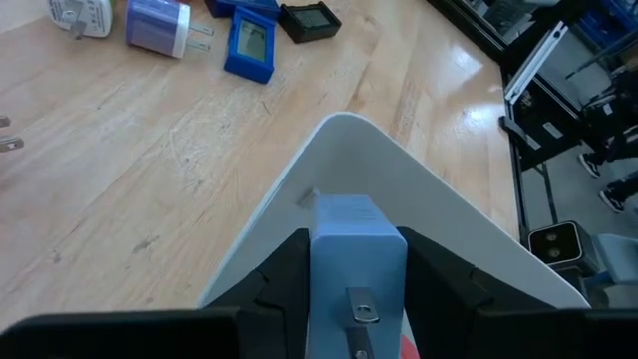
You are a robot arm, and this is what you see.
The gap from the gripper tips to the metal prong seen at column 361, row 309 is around 0.03 meters.
